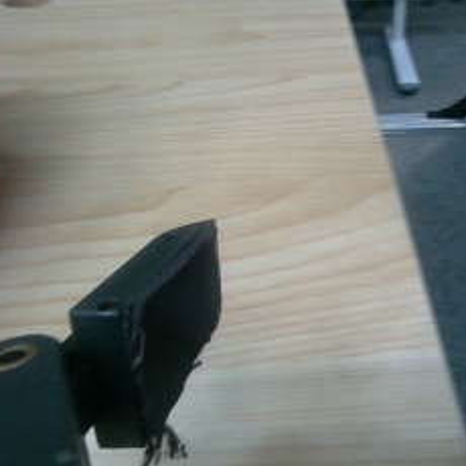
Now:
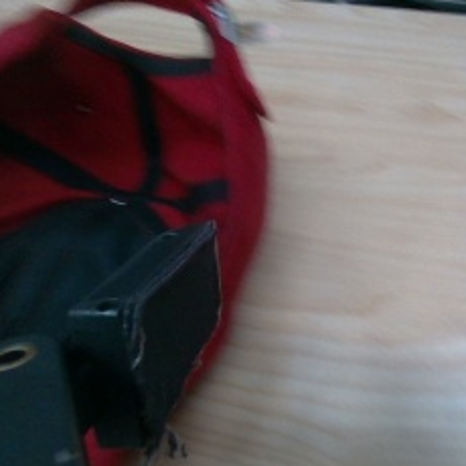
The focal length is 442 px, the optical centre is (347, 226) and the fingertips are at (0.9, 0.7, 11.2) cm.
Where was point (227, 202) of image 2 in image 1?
out of view
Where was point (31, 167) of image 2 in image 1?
out of view
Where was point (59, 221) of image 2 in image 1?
out of view
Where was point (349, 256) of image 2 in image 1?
[135, 163]
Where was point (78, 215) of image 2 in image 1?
out of view
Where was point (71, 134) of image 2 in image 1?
out of view
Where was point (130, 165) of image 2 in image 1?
out of view
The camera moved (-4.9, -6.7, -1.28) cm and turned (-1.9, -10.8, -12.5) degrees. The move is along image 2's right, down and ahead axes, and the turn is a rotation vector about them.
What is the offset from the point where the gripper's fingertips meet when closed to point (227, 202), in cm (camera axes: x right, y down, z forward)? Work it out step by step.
In image 1: out of view, so can't triangulate
Depth ~ 22.6 cm
Right of the camera = (x - centre x) * depth / focal length = (227 - 347) * 22.6 / 442 = -6.1 cm
Down from the camera = (y - centre y) * depth / focal length = (202 - 226) * 22.6 / 442 = -1.2 cm
Offset = (right, down, depth) - fingertips = (-6.1, -1.2, 22.6) - (0.9, 0.7, 11.2) = (-7.0, -1.9, 11.4) cm
Is that point where the fingertips would close? no
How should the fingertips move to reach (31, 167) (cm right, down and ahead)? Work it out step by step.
In image 1: out of view, so can't triangulate
Depth ~ 23.6 cm
Right of the camera ~ -17.1 cm
Down from the camera ~ -3.2 cm
Offset = (right, down, depth) - fingertips = (-17.1, -3.2, 23.6) - (0.9, 0.7, 11.2) = (-18.0, -3.9, 12.4) cm
Is that point where the fingertips would close? no
